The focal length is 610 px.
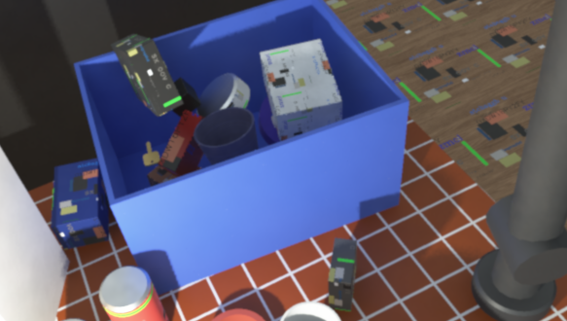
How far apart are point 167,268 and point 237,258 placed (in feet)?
0.35

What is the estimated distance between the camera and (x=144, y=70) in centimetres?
76.5

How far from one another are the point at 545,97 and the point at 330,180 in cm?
34.3

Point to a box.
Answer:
(183, 147)

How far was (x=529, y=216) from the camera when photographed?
2.240 ft

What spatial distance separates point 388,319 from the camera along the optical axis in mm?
835

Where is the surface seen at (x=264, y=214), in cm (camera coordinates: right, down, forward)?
(-2.7, 7.5, 84.5)

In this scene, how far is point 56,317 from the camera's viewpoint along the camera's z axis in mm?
868

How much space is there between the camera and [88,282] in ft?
2.97

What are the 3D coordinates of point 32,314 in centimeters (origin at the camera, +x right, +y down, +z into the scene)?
(-33.4, 20.6, 79.5)

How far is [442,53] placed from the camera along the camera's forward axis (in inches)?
89.92

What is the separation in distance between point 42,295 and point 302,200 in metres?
0.39

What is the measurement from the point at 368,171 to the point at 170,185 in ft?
0.95

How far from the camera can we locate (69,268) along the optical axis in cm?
92.2

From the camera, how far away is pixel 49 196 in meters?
1.02
